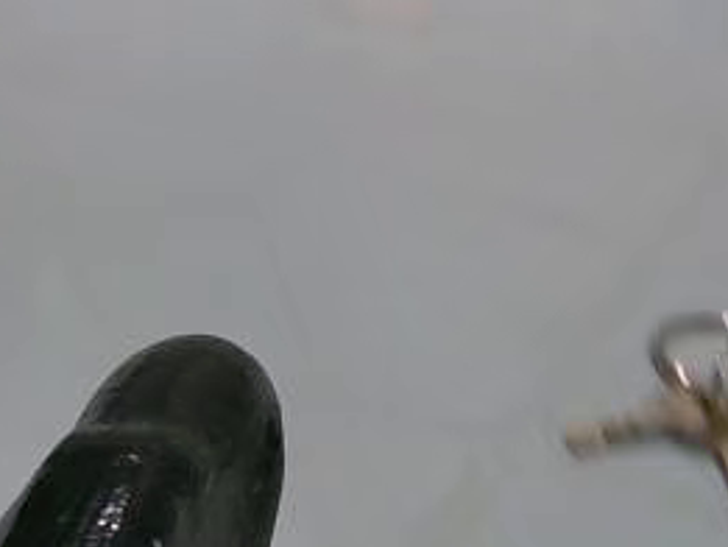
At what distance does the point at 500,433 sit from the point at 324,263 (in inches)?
2.93

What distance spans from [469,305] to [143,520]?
0.211 m

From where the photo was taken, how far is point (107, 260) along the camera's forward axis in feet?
0.901

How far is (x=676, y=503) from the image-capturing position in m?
0.221

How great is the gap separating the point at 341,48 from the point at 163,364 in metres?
0.351

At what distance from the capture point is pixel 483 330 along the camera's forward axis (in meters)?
0.267

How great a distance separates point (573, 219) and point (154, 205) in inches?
4.69

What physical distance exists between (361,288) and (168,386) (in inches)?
7.30

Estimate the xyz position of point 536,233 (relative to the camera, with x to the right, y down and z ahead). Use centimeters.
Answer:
(4.9, -1.1, 31.6)

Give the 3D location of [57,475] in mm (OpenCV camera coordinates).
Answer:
(-20, 13, 74)

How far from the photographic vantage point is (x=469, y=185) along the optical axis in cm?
33.9

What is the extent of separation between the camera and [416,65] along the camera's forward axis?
432mm

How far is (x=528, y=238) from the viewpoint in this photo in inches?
12.36

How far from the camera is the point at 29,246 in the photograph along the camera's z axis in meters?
0.275

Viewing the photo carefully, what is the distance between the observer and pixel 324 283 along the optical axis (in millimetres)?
278

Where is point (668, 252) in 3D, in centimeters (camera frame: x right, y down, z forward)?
(8.6, -0.6, 31.6)

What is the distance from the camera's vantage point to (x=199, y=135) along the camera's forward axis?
1.135 feet
